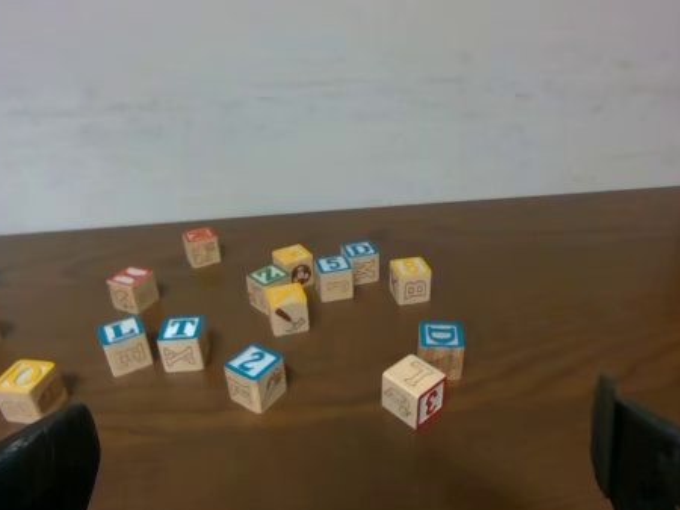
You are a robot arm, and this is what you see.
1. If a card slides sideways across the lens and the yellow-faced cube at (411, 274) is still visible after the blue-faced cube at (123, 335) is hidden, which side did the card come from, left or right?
left
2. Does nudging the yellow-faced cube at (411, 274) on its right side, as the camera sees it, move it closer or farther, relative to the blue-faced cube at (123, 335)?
closer
